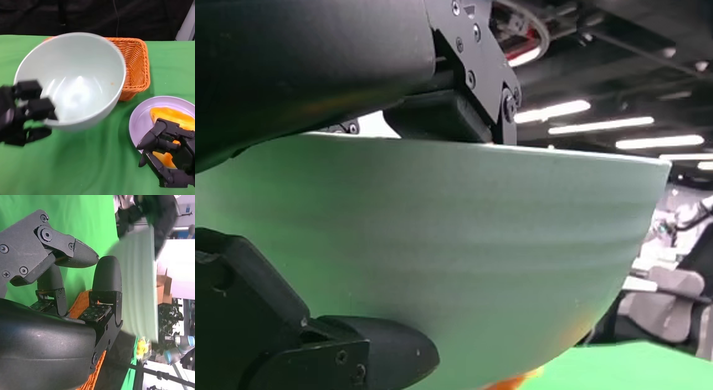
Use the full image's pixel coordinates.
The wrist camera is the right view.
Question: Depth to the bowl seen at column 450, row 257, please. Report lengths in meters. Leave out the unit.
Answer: 0.110

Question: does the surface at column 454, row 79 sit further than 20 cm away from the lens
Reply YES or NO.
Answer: NO

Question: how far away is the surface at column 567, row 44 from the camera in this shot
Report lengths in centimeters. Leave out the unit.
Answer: 533.2

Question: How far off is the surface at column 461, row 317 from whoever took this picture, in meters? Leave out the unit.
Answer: 0.119

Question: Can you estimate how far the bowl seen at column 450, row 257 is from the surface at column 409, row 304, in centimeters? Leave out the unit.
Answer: 1.6

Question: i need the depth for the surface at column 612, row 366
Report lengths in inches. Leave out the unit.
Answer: 26.1

